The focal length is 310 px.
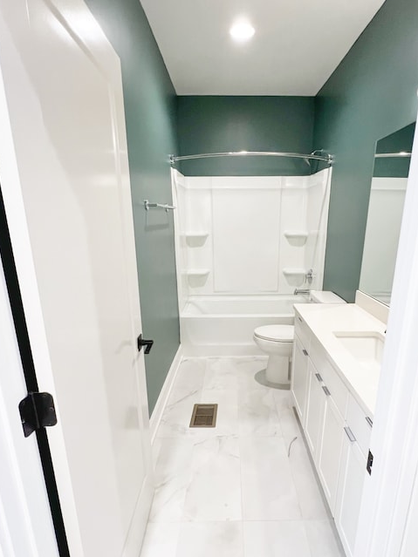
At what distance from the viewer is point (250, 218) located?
378 cm

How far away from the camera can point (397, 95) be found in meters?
1.75

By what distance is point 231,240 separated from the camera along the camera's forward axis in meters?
3.82

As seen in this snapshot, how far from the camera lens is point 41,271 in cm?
70

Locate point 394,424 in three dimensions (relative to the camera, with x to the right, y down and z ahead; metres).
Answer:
(0.38, 0.30, 0.58)

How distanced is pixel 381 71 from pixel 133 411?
2.44 metres

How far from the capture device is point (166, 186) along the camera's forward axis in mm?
2872

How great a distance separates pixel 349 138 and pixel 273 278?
1.82 meters

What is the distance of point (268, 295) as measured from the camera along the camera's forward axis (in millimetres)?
3897

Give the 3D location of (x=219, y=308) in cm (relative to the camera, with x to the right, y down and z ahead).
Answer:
(15, 40, 390)

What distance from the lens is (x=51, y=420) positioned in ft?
2.40

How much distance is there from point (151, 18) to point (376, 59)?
1501mm

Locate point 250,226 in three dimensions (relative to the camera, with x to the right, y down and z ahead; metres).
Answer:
(0.53, -0.62, 3.79)

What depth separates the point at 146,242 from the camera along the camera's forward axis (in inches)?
85.2

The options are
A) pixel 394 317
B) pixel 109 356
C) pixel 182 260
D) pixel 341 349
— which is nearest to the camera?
pixel 394 317

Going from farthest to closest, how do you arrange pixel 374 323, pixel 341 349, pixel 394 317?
pixel 374 323 > pixel 341 349 > pixel 394 317

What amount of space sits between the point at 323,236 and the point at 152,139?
1808 mm

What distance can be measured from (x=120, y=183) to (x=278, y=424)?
6.35 ft

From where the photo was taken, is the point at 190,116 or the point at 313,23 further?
the point at 190,116

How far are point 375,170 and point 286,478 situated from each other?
2.03 metres

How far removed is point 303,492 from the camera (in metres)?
1.60

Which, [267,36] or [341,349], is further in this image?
[267,36]

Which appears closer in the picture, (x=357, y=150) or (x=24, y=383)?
(x=24, y=383)
